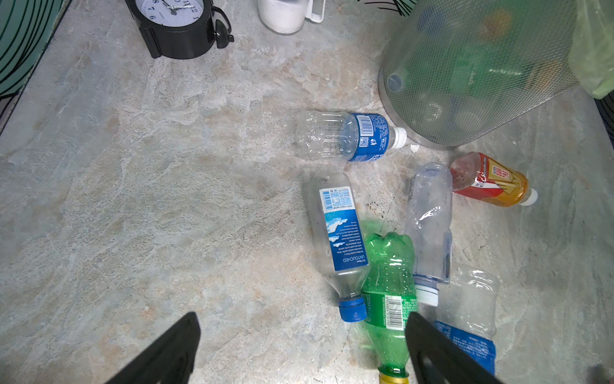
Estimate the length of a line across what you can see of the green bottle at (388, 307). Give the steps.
Physical size: about 5.4 cm
Edge pixels: (366, 309), (417, 306)
Apparent size = sqrt((417 - 366)^2 + (309 - 306)^2) = 51 px
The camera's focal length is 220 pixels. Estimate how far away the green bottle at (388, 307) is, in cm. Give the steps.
Depth = focal length * physical size / apparent size = 220 * 5.4 / 51 = 23.3 cm
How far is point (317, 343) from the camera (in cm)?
26.1
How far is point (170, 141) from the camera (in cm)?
28.7
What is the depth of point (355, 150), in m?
0.295
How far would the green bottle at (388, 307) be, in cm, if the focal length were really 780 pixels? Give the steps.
Depth = focal length * physical size / apparent size = 780 * 5.4 / 51 = 82.6 cm
